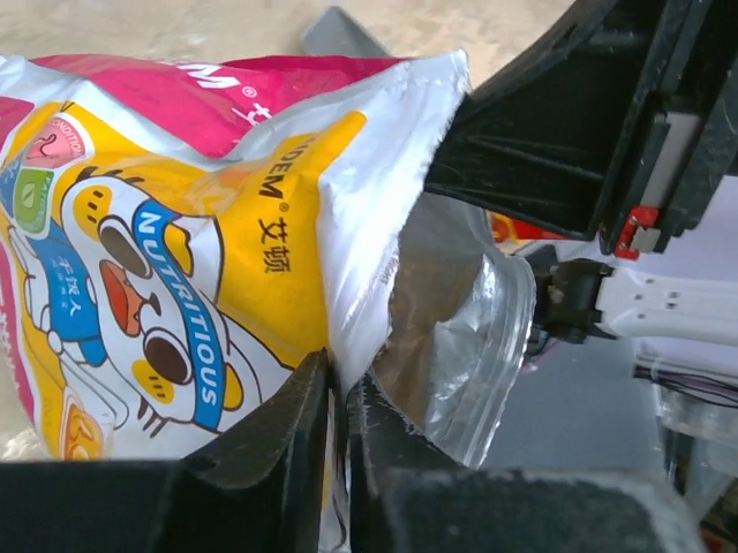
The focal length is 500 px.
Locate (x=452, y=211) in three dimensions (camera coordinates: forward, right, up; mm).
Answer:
(220, 37, 29)

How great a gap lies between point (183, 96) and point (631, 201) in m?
0.203

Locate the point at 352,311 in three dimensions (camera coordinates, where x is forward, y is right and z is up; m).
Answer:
(0.127, -0.004, -0.009)

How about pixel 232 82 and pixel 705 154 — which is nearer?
pixel 705 154

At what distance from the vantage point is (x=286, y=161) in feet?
0.518

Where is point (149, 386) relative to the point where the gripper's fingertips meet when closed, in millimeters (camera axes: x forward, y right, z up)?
(38, -74, -16)

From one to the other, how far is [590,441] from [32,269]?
79.0 centimetres

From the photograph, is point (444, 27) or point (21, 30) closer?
point (21, 30)

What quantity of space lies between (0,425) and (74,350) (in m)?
0.211

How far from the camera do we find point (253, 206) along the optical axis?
15.0cm

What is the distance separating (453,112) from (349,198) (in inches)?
1.96

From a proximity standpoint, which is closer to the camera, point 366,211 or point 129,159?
point 366,211

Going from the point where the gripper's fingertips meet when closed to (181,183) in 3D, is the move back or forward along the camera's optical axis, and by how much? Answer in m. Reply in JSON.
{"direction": "forward", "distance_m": 0.035}

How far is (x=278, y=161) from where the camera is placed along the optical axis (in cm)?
16.2

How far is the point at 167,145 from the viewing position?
0.724ft

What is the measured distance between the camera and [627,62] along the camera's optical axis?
14.3 centimetres

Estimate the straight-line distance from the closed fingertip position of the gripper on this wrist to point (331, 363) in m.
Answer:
0.016

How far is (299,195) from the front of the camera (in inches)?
5.72

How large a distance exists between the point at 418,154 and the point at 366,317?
52 mm

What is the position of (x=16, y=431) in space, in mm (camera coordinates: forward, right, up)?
(351, -255, -112)

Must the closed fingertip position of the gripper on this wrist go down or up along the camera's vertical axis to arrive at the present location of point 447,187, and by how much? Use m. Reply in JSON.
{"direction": "up", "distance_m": 0.060}

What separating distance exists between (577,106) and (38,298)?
22.6 centimetres

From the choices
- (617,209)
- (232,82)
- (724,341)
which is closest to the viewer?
(617,209)

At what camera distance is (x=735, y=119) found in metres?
0.128

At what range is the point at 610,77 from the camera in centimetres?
14.7

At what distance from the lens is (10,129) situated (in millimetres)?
241

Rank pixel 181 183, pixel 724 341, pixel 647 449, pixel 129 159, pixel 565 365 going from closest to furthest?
pixel 181 183, pixel 129 159, pixel 724 341, pixel 565 365, pixel 647 449
